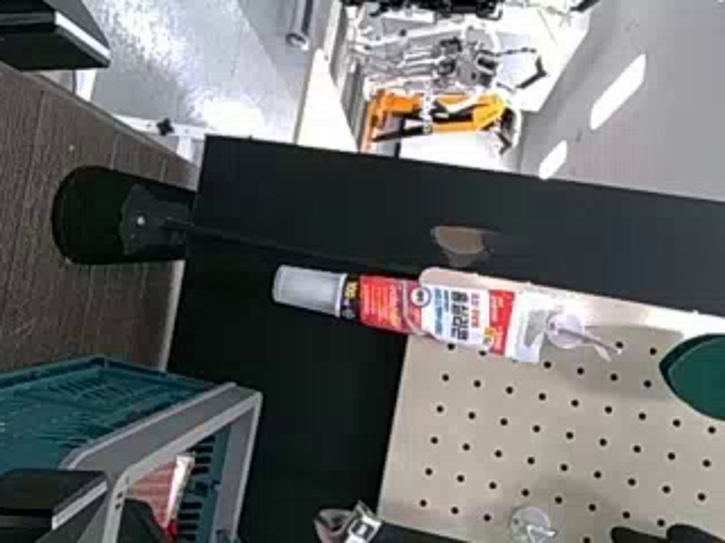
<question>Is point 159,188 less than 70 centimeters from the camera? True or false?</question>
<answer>True.</answer>
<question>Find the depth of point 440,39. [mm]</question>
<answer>3627 millimeters.</answer>
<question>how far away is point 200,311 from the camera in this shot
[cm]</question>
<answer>55.6 centimeters.</answer>
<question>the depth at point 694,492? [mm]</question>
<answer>427 millimeters.</answer>
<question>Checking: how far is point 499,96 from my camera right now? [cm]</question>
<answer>401.0 centimeters.</answer>
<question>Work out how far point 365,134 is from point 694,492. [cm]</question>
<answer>372.5 centimeters.</answer>
